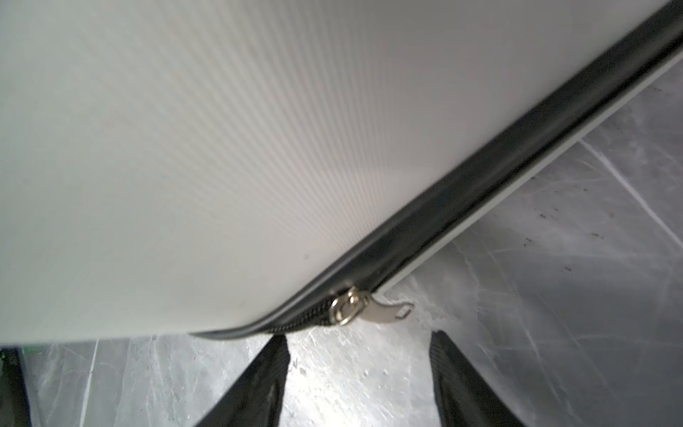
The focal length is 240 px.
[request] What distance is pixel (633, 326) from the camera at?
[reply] That's 13.2cm.
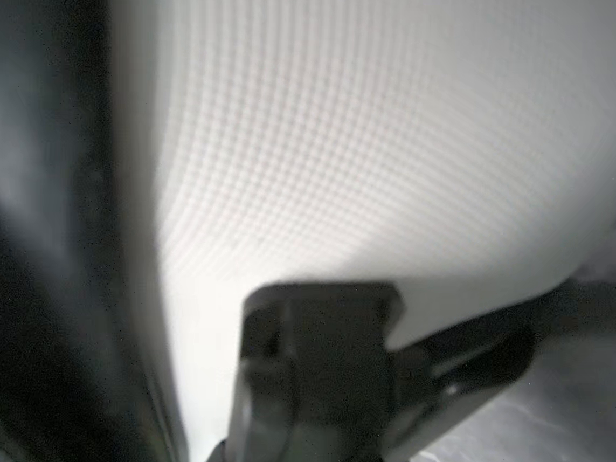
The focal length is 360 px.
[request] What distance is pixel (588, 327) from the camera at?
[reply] That's 8.7cm.
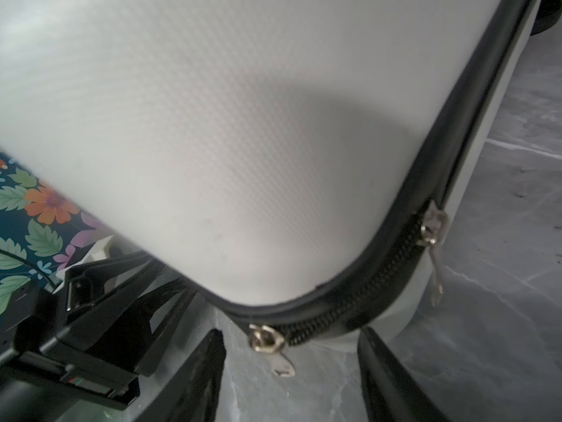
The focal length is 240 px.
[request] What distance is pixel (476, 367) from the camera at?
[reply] That's 13.0cm.
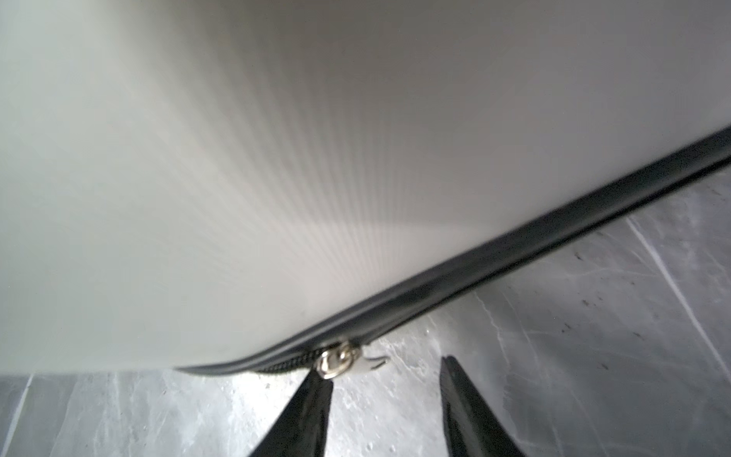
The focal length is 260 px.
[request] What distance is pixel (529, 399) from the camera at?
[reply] That's 14.9cm.
